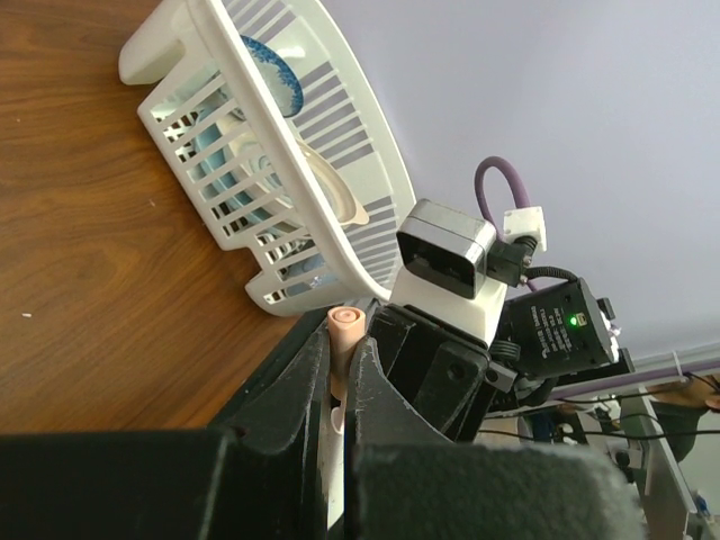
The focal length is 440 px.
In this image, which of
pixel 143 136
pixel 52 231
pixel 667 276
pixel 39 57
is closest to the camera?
pixel 52 231

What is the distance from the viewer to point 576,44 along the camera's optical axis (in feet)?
1.794

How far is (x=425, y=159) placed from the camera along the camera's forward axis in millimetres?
675

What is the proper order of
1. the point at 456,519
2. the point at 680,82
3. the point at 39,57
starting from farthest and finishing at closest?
the point at 680,82, the point at 39,57, the point at 456,519

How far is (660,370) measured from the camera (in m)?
0.633

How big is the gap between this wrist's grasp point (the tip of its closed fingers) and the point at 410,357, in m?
0.082

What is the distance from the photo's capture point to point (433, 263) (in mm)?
213

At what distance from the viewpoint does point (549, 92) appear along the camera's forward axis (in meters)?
0.579

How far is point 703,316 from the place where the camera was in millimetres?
611

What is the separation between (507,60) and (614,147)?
18.4 cm

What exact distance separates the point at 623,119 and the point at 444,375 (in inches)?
20.52

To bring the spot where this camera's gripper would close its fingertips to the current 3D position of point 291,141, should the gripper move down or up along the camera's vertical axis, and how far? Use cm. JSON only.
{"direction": "up", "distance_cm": 14.0}

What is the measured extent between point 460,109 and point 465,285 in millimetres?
492

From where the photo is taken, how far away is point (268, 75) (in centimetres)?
56.4

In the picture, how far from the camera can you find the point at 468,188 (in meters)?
0.668

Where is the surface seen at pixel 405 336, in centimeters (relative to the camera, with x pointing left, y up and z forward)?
(-1.9, -3.1, 21.6)

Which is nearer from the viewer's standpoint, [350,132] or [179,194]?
[179,194]

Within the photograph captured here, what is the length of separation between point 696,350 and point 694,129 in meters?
0.308

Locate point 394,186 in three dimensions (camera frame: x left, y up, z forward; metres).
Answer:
(-0.041, 0.133, 0.669)

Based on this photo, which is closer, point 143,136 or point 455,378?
point 455,378

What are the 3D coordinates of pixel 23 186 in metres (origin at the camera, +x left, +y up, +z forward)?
(0.264, 0.067, 0.332)

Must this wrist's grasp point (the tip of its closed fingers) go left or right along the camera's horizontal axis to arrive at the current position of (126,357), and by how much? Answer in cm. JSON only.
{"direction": "left", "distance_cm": 19.1}

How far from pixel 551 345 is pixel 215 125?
355mm

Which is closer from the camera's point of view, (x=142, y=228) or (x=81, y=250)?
(x=81, y=250)

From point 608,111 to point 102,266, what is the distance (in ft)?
1.983

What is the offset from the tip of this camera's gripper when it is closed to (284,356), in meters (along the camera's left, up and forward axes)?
(0.093, -0.076, 0.387)

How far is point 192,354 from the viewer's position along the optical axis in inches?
16.51
